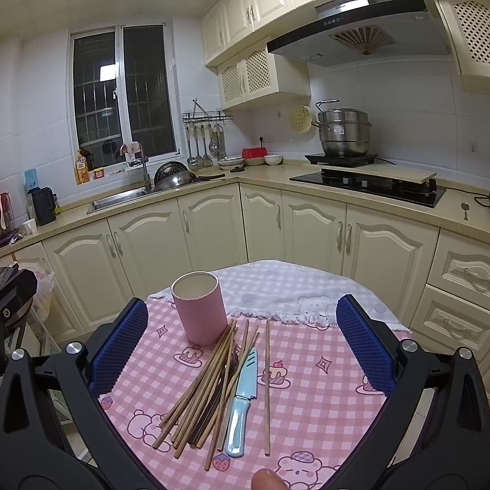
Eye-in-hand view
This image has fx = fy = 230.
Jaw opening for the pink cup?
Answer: 0.08 m
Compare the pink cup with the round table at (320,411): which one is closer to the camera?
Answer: the round table
